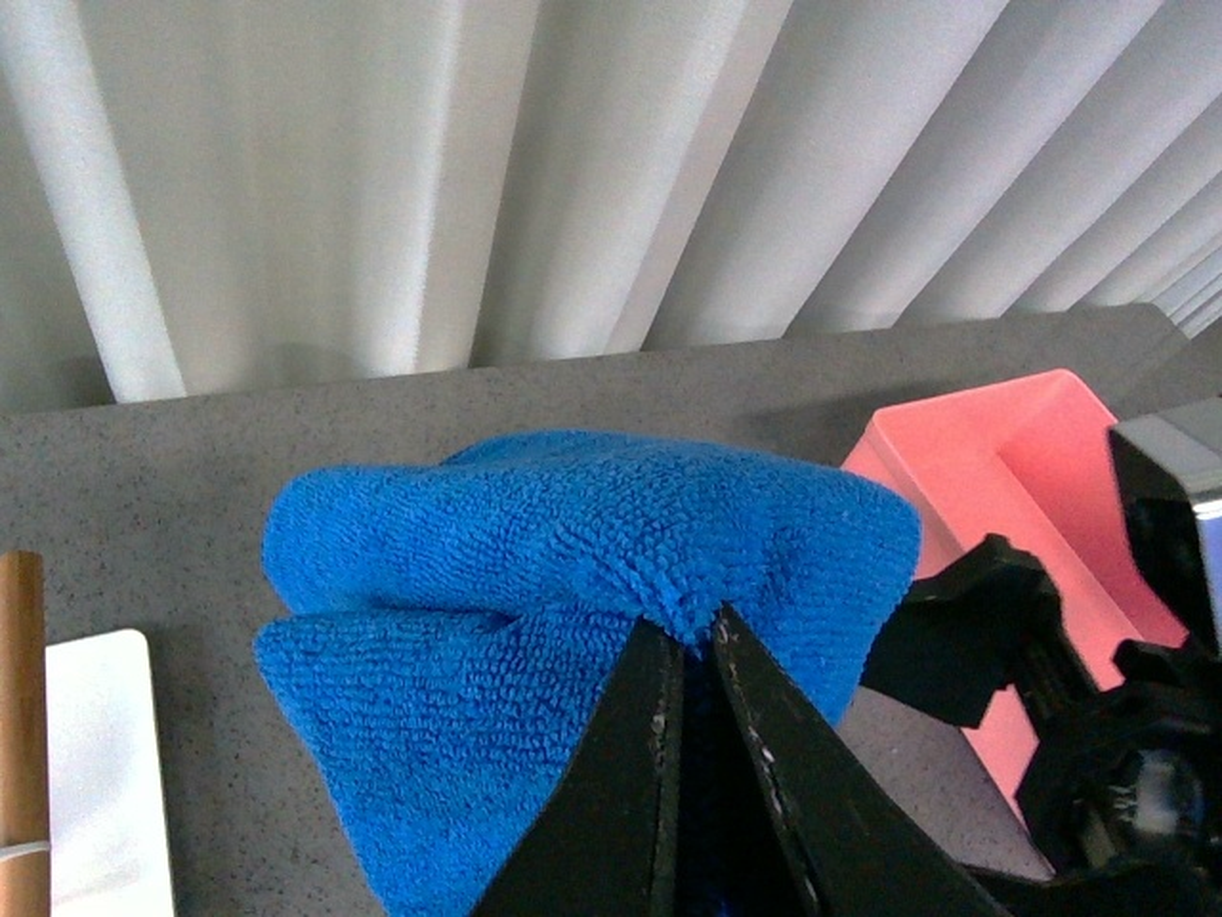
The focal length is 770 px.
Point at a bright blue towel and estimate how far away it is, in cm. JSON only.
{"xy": [464, 593], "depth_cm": 12.4}
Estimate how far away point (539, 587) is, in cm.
11.2
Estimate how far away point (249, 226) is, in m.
0.452
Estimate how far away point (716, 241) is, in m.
0.635
